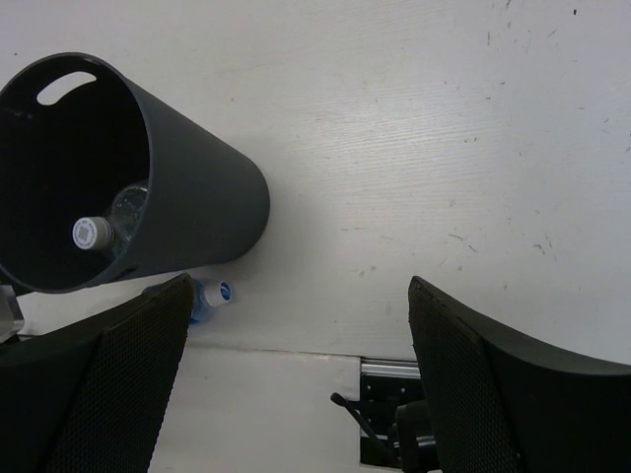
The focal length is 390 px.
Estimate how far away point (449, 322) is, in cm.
10.2
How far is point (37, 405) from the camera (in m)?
0.066
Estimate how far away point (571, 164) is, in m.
0.410
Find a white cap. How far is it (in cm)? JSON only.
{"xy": [94, 234], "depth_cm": 34.3}
